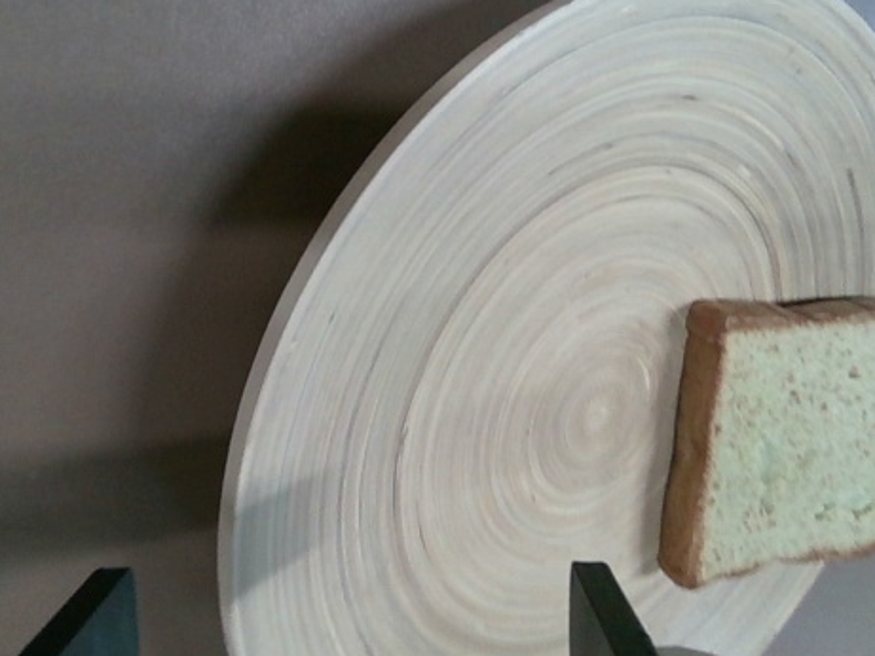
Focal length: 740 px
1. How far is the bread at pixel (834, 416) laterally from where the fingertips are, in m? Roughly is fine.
right by 0.18
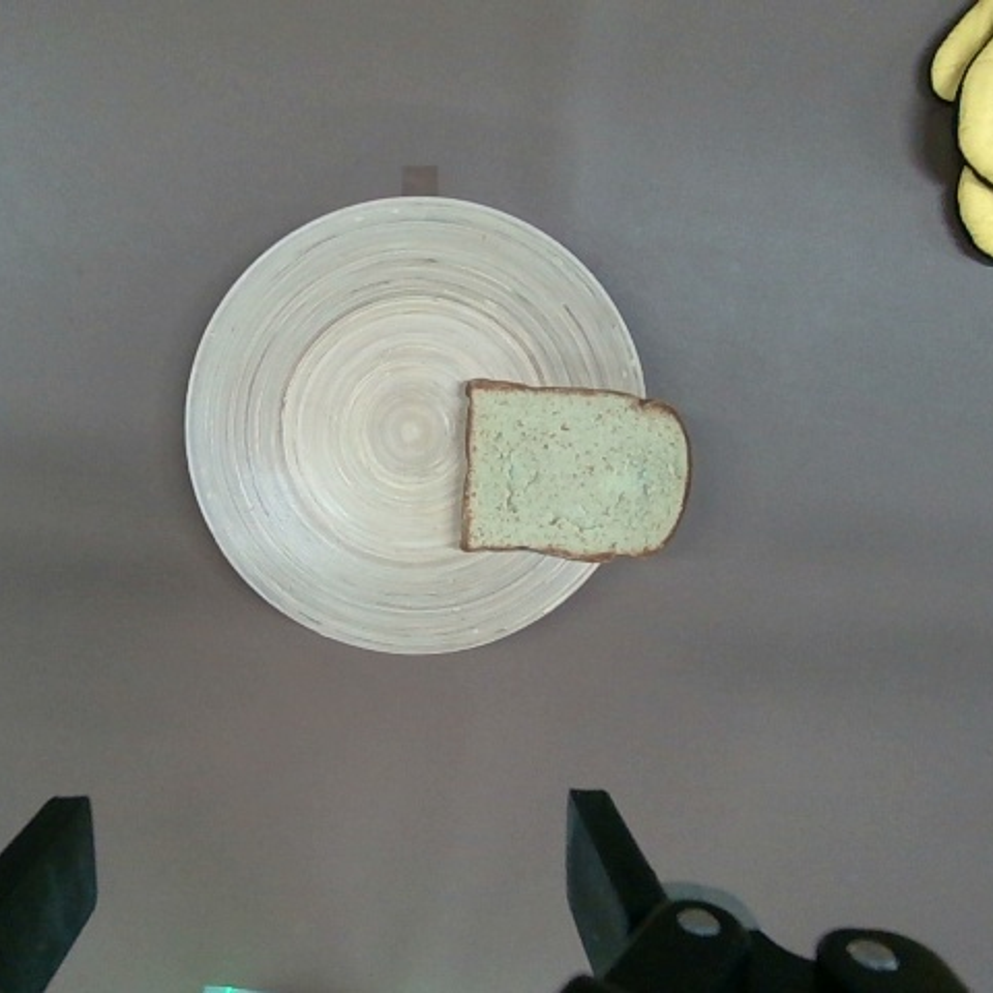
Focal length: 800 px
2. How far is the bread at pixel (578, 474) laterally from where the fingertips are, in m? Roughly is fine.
right by 0.13
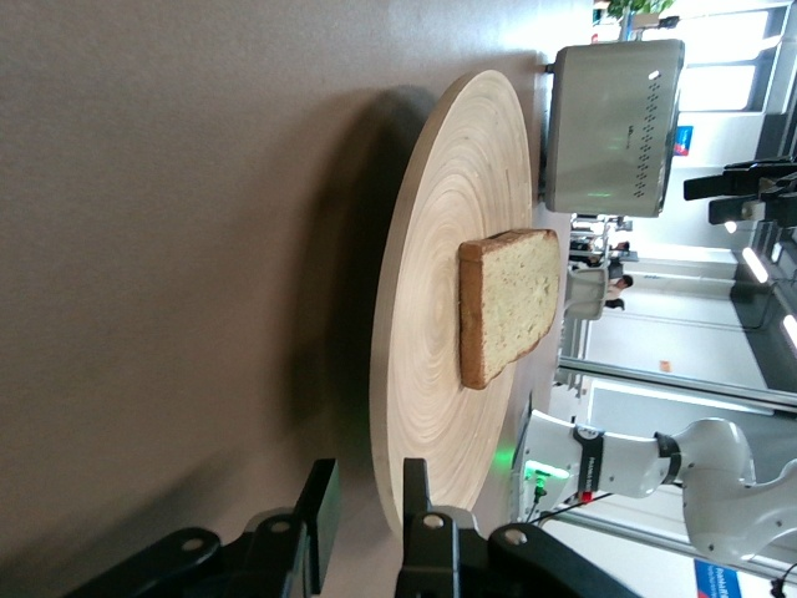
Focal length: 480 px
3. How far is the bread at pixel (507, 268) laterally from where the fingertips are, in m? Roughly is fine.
right by 0.09
